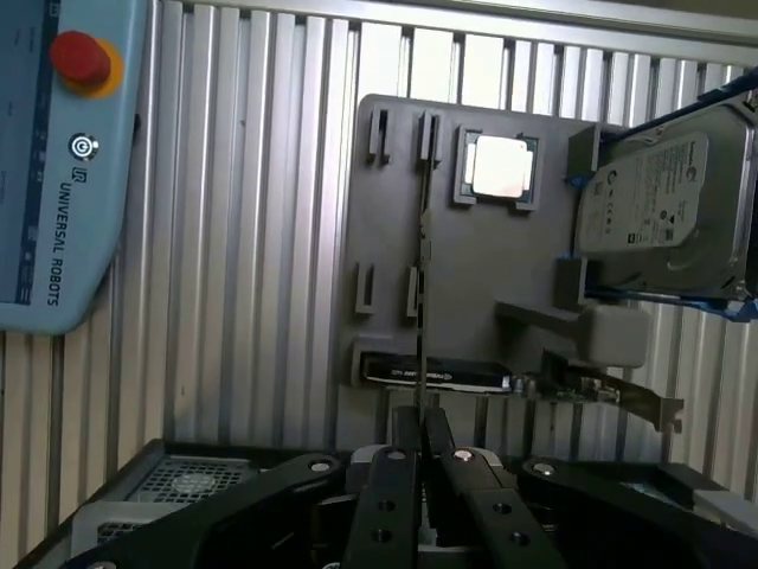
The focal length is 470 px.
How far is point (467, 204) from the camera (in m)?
0.34
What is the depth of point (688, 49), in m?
0.37
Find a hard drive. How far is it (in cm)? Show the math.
Pixel: (667, 206)
Opposite edges: (666, 123), (666, 294)
Size in the image = 294 - 123 = 171 px
True size ≈ 9.9 cm
Depth = focal length * true size / size in the image = 470 * 9.9 / 171 = 27.2 cm
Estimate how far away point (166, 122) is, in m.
0.34
